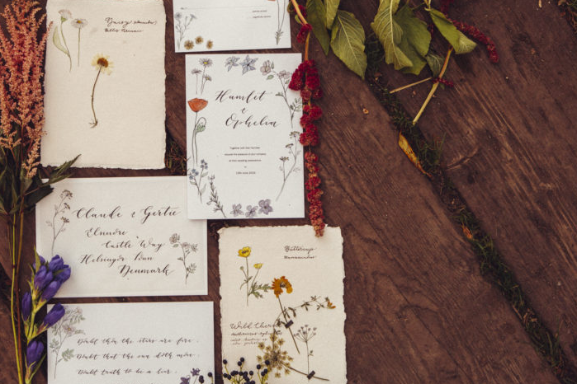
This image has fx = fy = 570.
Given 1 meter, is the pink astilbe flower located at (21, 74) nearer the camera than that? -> Yes
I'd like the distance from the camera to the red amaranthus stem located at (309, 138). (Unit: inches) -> Around 23.0 inches.
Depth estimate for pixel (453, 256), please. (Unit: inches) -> Approximately 23.4 inches.
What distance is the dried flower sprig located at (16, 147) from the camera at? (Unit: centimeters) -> Its depth is about 57.6 centimeters.
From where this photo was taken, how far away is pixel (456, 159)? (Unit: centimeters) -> 59.6 centimeters.
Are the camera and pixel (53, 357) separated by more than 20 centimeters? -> Yes
